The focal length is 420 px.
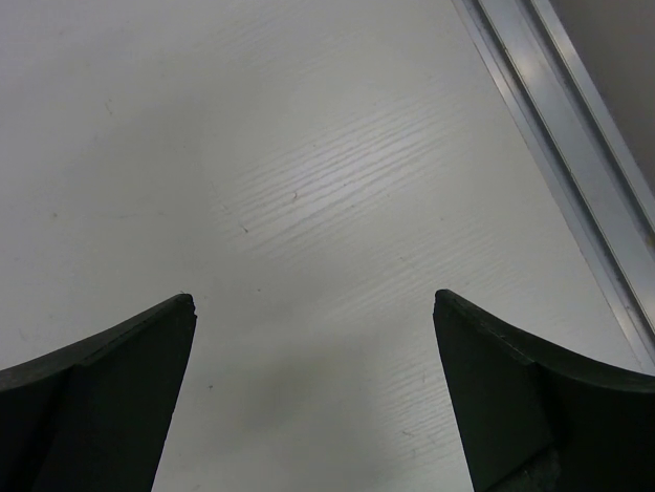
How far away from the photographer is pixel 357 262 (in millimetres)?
253

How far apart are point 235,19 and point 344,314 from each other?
0.197 meters

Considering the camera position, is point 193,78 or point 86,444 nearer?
point 86,444

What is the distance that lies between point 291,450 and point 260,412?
0.030 metres

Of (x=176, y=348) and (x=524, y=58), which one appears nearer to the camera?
(x=176, y=348)

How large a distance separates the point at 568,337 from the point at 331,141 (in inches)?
7.30

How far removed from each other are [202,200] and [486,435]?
21.0 centimetres

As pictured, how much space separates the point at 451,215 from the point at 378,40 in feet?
0.384

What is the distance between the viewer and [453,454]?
248 millimetres

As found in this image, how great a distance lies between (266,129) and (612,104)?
226 mm

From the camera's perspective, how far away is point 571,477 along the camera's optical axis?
0.068 meters

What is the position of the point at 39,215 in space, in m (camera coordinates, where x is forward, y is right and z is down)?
(0.263, -0.185, -0.019)

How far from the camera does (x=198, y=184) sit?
0.258 metres

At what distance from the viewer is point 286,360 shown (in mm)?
254

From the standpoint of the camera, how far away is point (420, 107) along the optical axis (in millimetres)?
253

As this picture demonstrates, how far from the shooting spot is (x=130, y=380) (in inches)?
3.96

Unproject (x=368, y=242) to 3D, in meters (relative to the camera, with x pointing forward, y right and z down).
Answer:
(0.253, 0.025, -0.002)

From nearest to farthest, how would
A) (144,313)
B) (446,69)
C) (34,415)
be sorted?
(34,415) → (144,313) → (446,69)

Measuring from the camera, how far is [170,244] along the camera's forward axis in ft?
0.848

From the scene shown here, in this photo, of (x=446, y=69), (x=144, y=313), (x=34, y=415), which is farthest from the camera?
(x=446, y=69)

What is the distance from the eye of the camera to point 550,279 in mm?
247

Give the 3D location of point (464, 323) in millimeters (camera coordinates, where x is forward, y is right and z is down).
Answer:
(114, 38, 21)

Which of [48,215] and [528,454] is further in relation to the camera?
[48,215]
